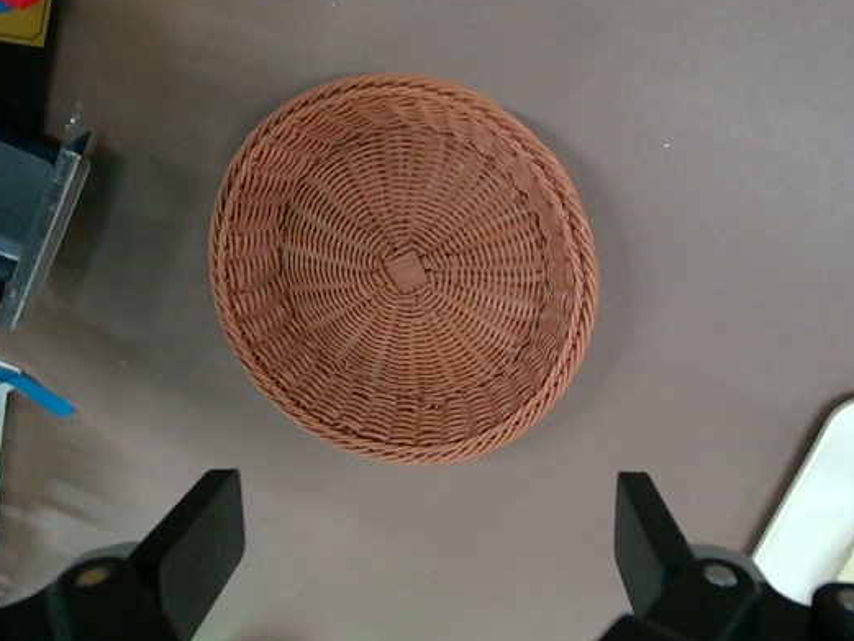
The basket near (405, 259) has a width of 29 cm.
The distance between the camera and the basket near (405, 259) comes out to 50 cm.
